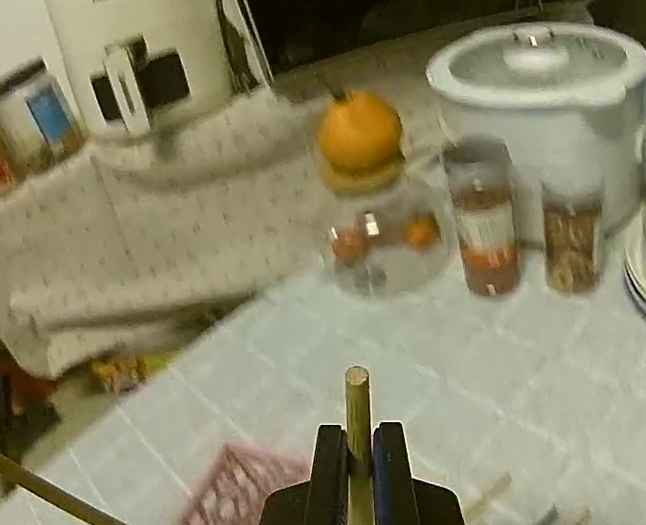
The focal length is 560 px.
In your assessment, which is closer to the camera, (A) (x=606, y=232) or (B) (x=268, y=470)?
(B) (x=268, y=470)

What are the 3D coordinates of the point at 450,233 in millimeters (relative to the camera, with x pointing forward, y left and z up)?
(609, -141, 33)

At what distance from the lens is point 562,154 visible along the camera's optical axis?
471mm

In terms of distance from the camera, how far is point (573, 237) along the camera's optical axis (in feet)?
1.53

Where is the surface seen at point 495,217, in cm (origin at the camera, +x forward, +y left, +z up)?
(47.4, -15.0, 4.0)

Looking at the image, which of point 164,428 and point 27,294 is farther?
point 27,294

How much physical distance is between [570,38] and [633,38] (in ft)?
1.34

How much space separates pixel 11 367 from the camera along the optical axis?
0.92m

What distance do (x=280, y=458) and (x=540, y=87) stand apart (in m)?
0.39

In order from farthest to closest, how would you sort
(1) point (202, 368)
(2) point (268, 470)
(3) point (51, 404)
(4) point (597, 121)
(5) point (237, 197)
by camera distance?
(3) point (51, 404), (5) point (237, 197), (1) point (202, 368), (4) point (597, 121), (2) point (268, 470)

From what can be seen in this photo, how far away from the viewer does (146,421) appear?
53.3 centimetres

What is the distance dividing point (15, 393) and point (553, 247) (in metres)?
0.94

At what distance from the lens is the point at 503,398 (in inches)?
17.18

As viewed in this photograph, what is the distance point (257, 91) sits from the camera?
0.75 m

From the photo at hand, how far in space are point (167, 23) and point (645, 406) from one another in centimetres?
68.9

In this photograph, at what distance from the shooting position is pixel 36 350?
84.6 centimetres

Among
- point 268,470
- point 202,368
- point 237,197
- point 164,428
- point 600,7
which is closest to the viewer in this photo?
point 268,470

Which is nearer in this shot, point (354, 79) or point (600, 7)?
point (354, 79)

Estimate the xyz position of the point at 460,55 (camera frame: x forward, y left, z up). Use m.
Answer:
(0.579, -0.149, 0.232)

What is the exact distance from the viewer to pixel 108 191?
0.76m

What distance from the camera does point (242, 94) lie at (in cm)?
76.3

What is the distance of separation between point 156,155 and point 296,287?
0.947 feet

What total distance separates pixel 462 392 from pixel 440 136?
17.14 inches
